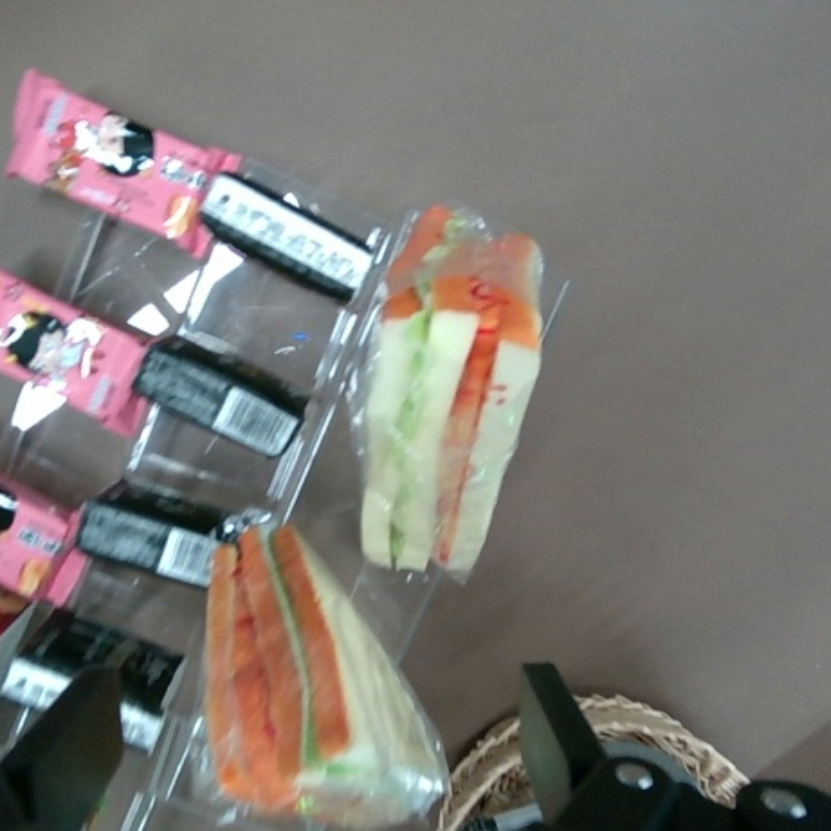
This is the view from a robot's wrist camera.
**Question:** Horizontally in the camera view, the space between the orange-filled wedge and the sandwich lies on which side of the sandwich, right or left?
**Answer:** Left.

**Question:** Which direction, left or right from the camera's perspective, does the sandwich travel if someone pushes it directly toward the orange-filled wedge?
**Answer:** Left.

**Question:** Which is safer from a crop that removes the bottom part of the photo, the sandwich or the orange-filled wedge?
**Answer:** The sandwich.

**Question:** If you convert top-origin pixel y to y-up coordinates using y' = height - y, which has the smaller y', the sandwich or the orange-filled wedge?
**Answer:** The orange-filled wedge.

